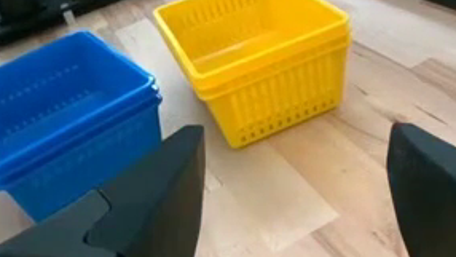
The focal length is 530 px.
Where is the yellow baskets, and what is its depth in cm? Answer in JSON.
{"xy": [257, 56], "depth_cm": 32.3}
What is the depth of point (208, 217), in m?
0.316
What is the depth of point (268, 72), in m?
0.332
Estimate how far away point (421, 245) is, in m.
0.090
